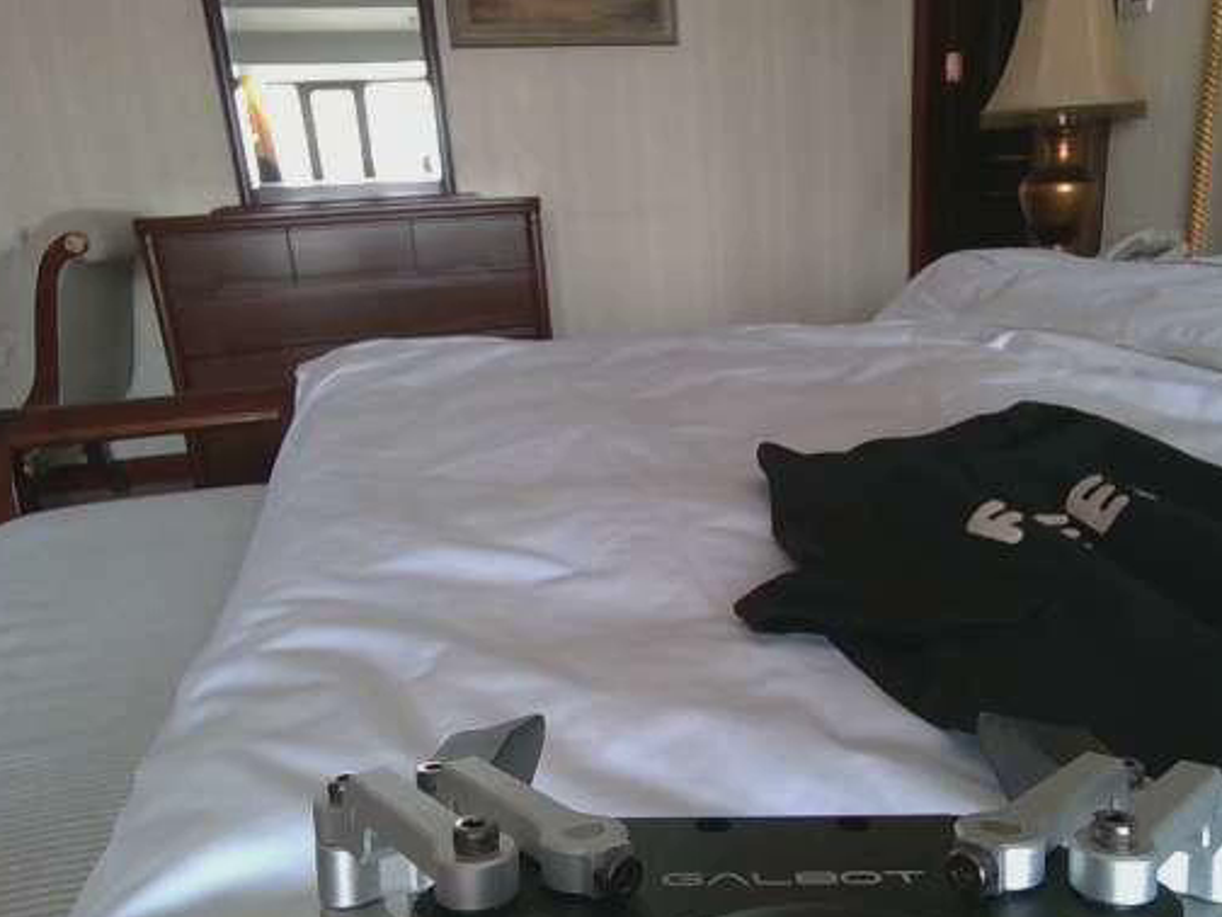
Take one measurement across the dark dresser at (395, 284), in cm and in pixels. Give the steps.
Real size ~ 114.5 cm
Edge pixels: (158, 306), (545, 271)
Size in pixels = sqrt((545 - 158)**2 + (306 - 271)**2) = 389 px
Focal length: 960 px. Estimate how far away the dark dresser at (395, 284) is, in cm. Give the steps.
Depth = focal length * real size / size in pixels = 960 * 114.5 / 389 = 282.6 cm
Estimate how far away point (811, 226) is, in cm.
382.5
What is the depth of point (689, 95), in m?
3.539
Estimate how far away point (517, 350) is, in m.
1.500
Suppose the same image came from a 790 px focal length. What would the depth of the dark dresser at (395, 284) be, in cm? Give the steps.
Depth = focal length * real size / size in pixels = 790 * 114.5 / 389 = 232.5 cm
